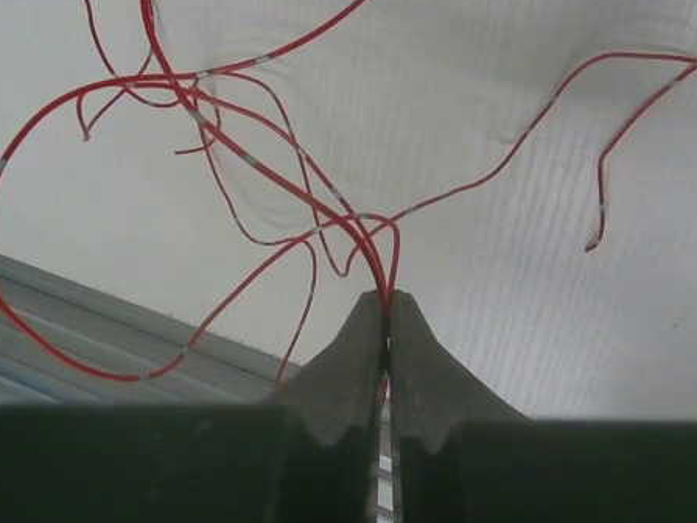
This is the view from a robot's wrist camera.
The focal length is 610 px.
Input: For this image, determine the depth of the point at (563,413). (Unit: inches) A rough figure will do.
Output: About 10in
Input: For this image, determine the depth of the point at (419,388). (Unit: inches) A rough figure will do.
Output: About 3in
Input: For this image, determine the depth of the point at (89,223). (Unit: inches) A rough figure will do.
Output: About 13in
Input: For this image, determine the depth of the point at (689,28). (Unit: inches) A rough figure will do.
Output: About 7in
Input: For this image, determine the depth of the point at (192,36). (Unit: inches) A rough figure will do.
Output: About 10in
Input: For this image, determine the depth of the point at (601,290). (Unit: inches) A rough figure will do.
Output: About 9in
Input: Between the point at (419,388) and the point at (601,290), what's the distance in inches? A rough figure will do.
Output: About 7in
